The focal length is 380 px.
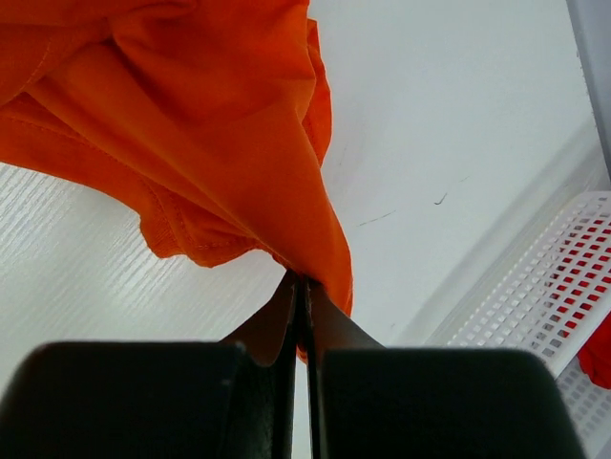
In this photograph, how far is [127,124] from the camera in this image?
17.0cm

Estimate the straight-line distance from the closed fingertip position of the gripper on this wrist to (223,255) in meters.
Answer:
0.076

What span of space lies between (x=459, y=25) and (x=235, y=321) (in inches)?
10.52

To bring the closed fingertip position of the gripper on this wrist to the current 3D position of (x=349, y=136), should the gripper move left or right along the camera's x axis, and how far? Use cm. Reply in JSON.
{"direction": "right", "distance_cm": 3.2}

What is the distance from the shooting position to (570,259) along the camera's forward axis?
0.358m

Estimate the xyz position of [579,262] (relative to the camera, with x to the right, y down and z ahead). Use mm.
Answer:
(256, 31, 347)

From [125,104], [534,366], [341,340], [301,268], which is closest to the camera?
[534,366]

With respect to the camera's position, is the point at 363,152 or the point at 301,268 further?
the point at 363,152

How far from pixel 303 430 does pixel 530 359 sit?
1.74 inches

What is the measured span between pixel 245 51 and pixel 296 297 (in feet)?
0.438

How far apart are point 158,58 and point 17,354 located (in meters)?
0.173

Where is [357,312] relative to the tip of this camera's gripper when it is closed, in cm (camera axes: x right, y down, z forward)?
(4.5, 5.1, 16.3)

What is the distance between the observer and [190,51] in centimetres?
17.7

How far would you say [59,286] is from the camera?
20.0cm

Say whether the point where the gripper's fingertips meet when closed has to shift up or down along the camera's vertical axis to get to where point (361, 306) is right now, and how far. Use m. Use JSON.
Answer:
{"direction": "down", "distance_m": 0.047}

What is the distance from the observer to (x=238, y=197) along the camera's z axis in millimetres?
160

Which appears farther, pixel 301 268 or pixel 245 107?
pixel 245 107

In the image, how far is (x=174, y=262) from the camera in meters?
0.225

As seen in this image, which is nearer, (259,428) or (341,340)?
(259,428)

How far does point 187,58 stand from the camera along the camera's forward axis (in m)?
0.176

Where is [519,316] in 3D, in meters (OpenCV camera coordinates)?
(0.198, 0.081, 0.345)

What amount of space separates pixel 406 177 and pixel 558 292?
18.6 centimetres

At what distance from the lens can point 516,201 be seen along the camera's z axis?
1.218 ft

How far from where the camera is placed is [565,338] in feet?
0.980

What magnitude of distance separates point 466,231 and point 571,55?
0.616 feet

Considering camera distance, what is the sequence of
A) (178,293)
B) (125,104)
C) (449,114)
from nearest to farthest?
(125,104)
(178,293)
(449,114)

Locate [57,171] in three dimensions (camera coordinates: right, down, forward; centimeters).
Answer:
(-12.0, -2.8, 17.8)
